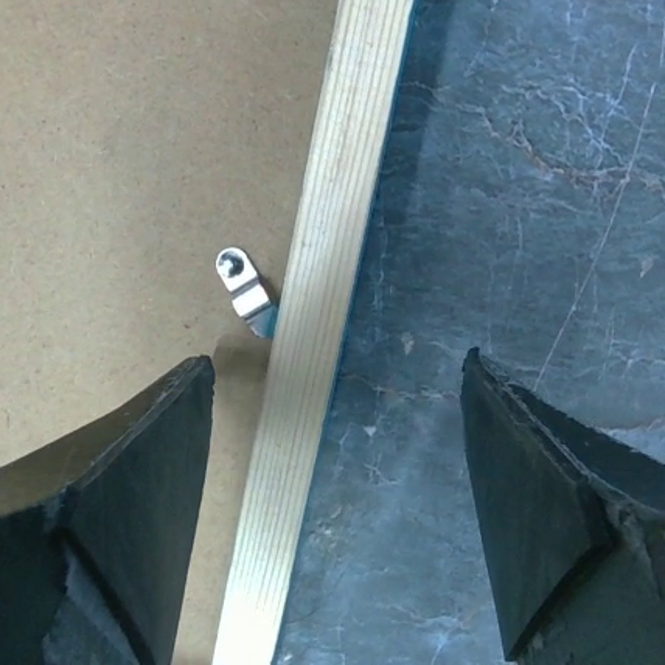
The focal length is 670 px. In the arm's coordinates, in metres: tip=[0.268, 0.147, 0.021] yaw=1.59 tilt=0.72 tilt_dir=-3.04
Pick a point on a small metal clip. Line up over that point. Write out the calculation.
Small metal clip: at (252, 303)
Spot straight below the gripper: (337, 364)
Offset right in the image: about -0.020 m
Offset up in the image: about 0.012 m
Image right, in the arm's axes = (cos(yaw), sin(yaw)) = (cos(1.59), sin(1.59)) = (-0.019, 1.000)
Image up, in the arm's axes = (-sin(yaw), cos(yaw)) = (-1.000, -0.019)
Move = offset right * image right + offset up * image up = -0.020 * (-0.019, 1.000) + 0.012 * (-1.000, -0.019) = (-0.012, -0.020) m
Target = tip + move = (0.268, 0.147) + (-0.012, -0.020) = (0.256, 0.127) m
Length of the move = sqrt((-0.012)^2 + (-0.020)^2) = 0.023 m
Lined up before the move (within 0.02 m)? 0.023 >= 0.02, so no
